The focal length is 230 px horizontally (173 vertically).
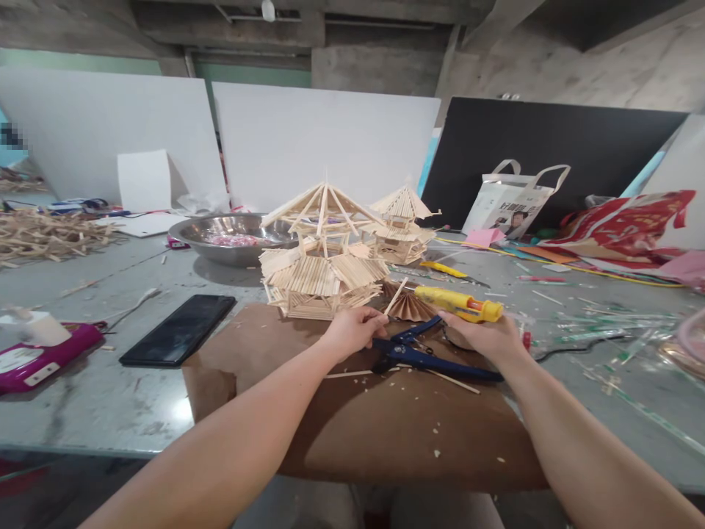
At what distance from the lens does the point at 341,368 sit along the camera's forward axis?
315mm

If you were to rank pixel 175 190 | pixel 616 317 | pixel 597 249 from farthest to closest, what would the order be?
pixel 175 190 → pixel 597 249 → pixel 616 317

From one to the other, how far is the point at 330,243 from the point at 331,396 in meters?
0.311

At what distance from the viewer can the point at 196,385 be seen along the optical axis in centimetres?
25.3

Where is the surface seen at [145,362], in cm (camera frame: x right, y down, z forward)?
(-26.5, 16.6, 29.7)

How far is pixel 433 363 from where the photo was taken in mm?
313

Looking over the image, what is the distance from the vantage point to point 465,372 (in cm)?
31.2

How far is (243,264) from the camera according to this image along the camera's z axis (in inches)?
21.71

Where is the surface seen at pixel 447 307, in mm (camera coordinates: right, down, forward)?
(121, 72, 298)

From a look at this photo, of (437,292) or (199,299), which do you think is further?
(199,299)

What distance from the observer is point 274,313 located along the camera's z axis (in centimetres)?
41.0

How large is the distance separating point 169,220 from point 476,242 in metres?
1.106

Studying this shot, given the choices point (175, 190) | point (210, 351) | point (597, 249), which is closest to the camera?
point (210, 351)

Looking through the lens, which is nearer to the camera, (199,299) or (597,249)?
(199,299)

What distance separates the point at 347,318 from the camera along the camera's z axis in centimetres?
29.7

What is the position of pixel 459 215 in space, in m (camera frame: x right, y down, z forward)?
(0.459, -0.279, 1.001)

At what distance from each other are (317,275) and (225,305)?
0.194 meters

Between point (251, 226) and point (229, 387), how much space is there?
0.510 m

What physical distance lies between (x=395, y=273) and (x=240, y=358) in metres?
0.401

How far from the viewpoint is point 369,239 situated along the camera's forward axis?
696 millimetres

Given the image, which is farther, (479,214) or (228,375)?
(479,214)

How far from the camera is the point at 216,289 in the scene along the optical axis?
0.466m

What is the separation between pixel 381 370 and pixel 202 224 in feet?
1.861
